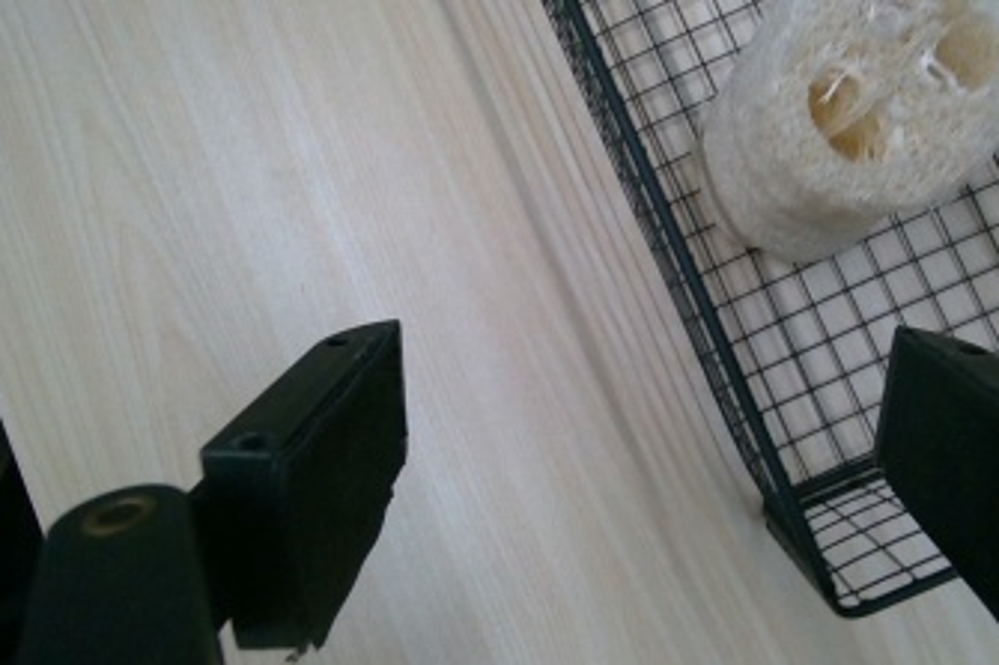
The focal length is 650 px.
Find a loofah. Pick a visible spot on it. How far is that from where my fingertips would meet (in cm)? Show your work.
Where the fingertips would meet: pixel (628, 347), depth: about 11.2 cm
Loofah: pixel (857, 117), depth: about 14.8 cm
Ahead = object depth - fingertip depth = 14.8 - 11.2 = 3.6 cm
Right of the fingertips: about 5.5 cm
Down from the fingertips: about -5.1 cm
Distance = sqrt(ahead^2 + right^2 + down^2) = sqrt(3.6^2 + 5.5^2 + (-5.1)^2) = 8.3 cm
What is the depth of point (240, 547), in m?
0.065
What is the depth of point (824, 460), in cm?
21.9
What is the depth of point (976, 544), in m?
0.077
